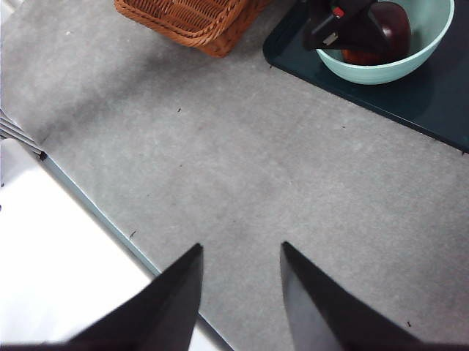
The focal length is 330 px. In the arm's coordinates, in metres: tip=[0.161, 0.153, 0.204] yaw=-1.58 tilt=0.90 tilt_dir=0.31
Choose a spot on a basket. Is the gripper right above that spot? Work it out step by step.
Basket: at (190, 18)
Spot straight below the gripper: (319, 303)
Error right in the picture: about -0.134 m
Error up in the picture: about 0.364 m
Picture right, in the arm's axes = (cos(yaw), sin(yaw)) = (cos(-1.58), sin(-1.58)) = (-0.009, -1.000)
Picture up, in the arm's axes = (-sin(yaw), cos(yaw)) = (1.000, -0.009)
Move = error right * picture right + error up * picture up = -0.134 * (-0.009, -1.000) + 0.364 * (1.000, -0.009) = (0.365, 0.131) m
Goal = tip + move = (0.161, 0.153) + (0.365, 0.131) = (0.526, 0.284) m
Distance to move = sqrt(0.365^2 + 0.131^2) = 0.388 m
Lined up (within 0.02 m)? 0.388 >= 0.02, so no
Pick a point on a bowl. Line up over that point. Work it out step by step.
Bowl: at (432, 44)
Spot straight below the gripper: (319, 303)
Error right in the picture: about 0.116 m
Error up in the picture: about 0.183 m
Picture right, in the arm's axes = (cos(yaw), sin(yaw)) = (cos(-1.58), sin(-1.58)) = (-0.009, -1.000)
Picture up, in the arm's axes = (-sin(yaw), cos(yaw)) = (1.000, -0.009)
Move = error right * picture right + error up * picture up = 0.116 * (-0.009, -1.000) + 0.183 * (1.000, -0.009) = (0.182, -0.118) m
Goal = tip + move = (0.161, 0.153) + (0.182, -0.118) = (0.343, 0.035) m
Distance to move = sqrt(0.182^2 + (-0.118)^2) = 0.217 m
Lined up already (within 0.02 m)? 0.217 >= 0.02, so no
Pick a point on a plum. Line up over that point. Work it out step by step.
Plum: at (392, 25)
Spot straight below the gripper: (319, 303)
Error right in the picture: about 0.092 m
Error up in the picture: about 0.215 m
Picture right, in the arm's axes = (cos(yaw), sin(yaw)) = (cos(-1.58), sin(-1.58)) = (-0.009, -1.000)
Picture up, in the arm's axes = (-sin(yaw), cos(yaw)) = (1.000, -0.009)
Move = error right * picture right + error up * picture up = 0.092 * (-0.009, -1.000) + 0.215 * (1.000, -0.009) = (0.214, -0.094) m
Goal = tip + move = (0.161, 0.153) + (0.214, -0.094) = (0.375, 0.059) m
Distance to move = sqrt(0.214^2 + (-0.094)^2) = 0.234 m
Lined up already (within 0.02 m)? 0.234 >= 0.02, so no
